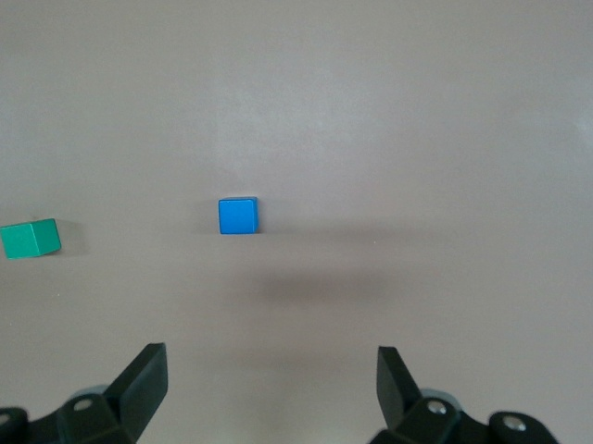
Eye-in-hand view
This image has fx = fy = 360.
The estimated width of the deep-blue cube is 5.6 cm.
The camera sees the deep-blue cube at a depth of 50.9 cm.
